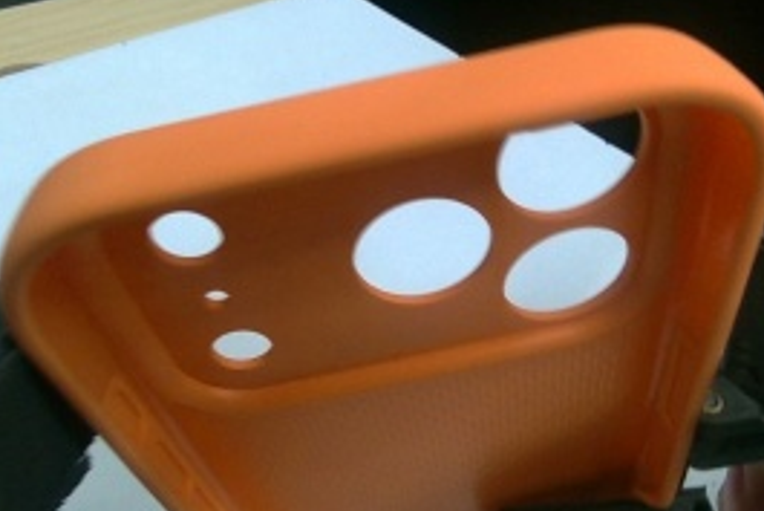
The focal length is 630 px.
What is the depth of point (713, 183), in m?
0.063
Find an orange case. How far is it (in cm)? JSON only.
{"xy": [442, 405], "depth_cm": 8.5}
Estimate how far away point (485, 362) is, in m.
0.080
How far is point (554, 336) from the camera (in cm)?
7.9
